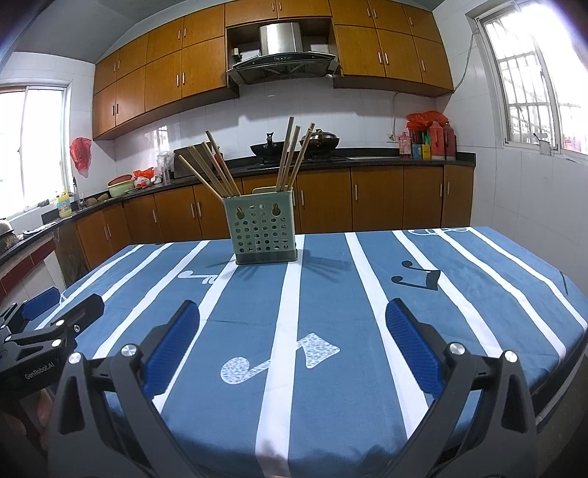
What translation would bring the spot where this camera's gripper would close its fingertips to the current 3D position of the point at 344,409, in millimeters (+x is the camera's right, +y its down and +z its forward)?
(46, 119, 31)

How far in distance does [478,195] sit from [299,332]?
202.2 cm

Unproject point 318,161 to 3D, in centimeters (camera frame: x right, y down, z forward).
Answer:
(18.5, -56.9, 156.6)

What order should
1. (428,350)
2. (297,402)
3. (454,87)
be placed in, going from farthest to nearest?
(454,87), (297,402), (428,350)

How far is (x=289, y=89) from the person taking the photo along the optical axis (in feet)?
5.783

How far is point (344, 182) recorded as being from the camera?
4.972 feet

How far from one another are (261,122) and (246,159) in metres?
0.373

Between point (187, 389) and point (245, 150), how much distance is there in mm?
2070

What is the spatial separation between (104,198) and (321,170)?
220.2cm

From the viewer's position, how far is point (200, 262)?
484 mm

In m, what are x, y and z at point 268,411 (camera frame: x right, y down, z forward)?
(-0.023, 0.160, 0.165)

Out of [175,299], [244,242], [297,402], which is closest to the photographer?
[297,402]

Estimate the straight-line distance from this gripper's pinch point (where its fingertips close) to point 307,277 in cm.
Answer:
26.8

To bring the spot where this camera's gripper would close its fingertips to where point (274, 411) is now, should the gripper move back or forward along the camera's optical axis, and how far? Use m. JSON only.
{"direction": "forward", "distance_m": 0.035}

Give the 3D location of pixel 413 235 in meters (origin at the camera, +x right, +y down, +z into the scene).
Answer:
(0.316, -0.012, 0.533)

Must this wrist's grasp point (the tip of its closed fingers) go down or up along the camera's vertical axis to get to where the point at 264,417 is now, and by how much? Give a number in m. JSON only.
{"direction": "down", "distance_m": 0.126}

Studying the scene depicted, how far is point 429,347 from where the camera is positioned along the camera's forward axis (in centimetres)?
6.8

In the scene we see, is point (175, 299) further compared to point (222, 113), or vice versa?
point (222, 113)

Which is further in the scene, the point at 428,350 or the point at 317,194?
the point at 317,194

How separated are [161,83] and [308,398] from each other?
89.06 inches

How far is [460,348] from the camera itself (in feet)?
0.202

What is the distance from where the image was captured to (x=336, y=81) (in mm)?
1627

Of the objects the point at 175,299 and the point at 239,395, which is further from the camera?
the point at 175,299

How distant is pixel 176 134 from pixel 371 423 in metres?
2.483

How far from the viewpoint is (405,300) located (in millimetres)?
297

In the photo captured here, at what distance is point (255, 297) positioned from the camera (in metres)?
0.347

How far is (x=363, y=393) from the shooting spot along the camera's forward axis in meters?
0.173
